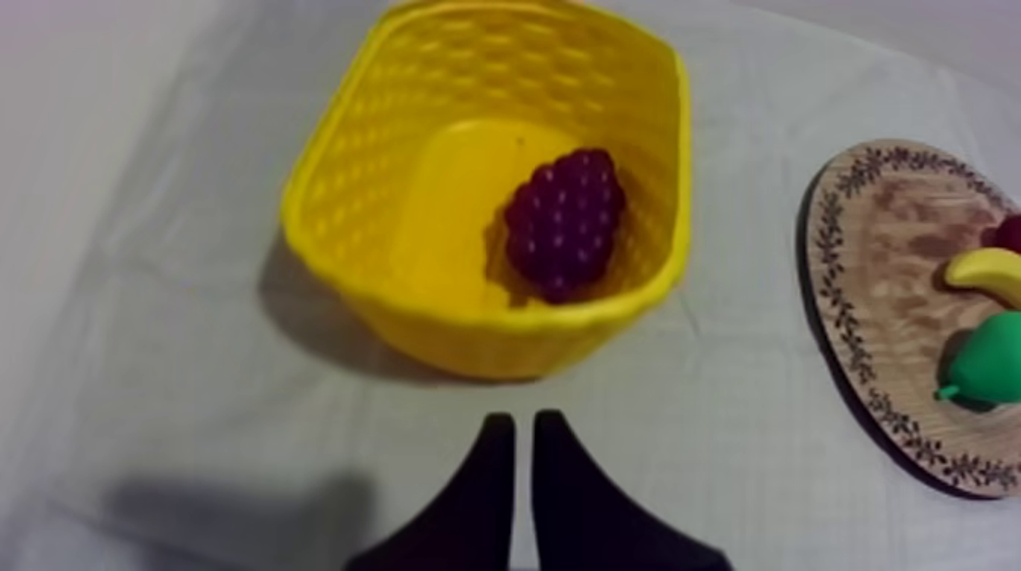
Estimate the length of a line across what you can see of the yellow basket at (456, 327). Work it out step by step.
True span ≈ 19.1 cm
Edge pixels: (283, 190), (690, 190)
Apparent span = 690 - 283 = 407 px
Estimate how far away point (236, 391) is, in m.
0.328
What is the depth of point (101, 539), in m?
0.275
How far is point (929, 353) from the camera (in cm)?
34.5
